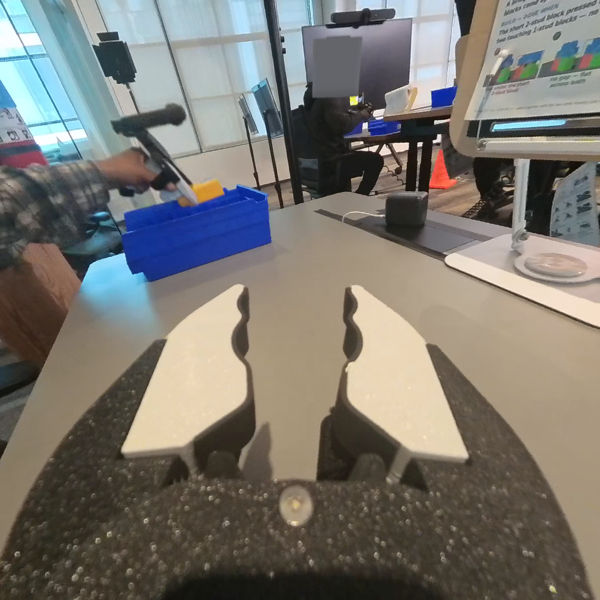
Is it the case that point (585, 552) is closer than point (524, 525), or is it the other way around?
point (524, 525)

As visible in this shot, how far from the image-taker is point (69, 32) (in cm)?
340.4

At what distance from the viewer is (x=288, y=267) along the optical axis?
20.26 inches

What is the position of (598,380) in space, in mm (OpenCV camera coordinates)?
(250, 68, 237)

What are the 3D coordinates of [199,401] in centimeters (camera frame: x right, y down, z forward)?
(-2.5, 2.6, 7.0)

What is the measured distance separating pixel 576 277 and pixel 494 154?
0.180 metres

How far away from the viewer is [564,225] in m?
1.391

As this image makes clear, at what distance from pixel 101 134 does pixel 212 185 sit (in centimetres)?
455.6

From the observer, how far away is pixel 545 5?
294 mm

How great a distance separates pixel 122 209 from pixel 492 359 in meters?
4.895

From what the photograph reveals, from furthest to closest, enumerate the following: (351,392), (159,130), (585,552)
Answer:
(159,130) > (585,552) > (351,392)

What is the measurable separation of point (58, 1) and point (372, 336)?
502.4 cm

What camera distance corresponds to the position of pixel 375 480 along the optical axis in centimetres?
5.5

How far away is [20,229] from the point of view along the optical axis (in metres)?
0.445

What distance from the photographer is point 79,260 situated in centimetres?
205.2

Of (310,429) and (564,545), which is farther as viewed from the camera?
(310,429)

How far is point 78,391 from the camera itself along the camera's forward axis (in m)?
0.322

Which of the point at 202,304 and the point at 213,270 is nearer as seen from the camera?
the point at 202,304

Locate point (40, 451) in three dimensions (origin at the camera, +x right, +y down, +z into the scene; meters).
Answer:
(-0.243, 0.142, 0.260)

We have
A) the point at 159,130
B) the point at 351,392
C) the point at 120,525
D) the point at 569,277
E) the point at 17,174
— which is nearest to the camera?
the point at 120,525

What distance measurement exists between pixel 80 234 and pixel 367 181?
2.506 metres

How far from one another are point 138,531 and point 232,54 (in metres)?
5.839

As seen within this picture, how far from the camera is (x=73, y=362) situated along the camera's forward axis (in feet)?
1.208
